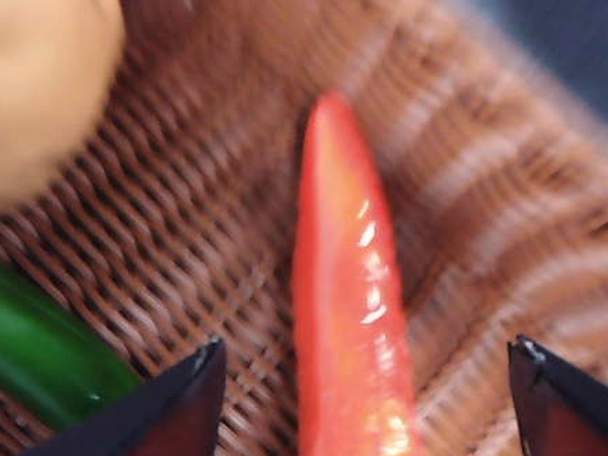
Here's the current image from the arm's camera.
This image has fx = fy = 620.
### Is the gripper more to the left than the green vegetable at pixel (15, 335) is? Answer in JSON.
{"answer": false}

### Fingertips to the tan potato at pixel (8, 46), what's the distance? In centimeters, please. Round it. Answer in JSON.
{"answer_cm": 11}

